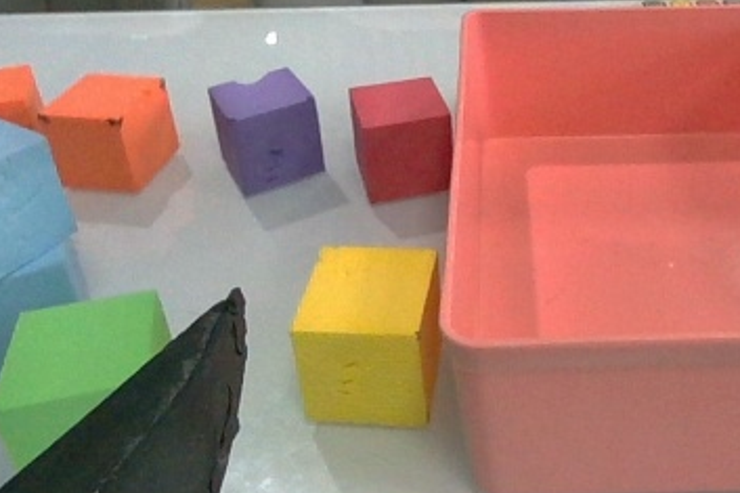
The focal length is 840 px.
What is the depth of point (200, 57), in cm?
78.6
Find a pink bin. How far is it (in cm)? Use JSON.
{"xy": [709, 240], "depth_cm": 53.0}
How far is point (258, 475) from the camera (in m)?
0.389
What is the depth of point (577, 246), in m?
0.529
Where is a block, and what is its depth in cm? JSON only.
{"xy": [365, 324], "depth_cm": 38.1}
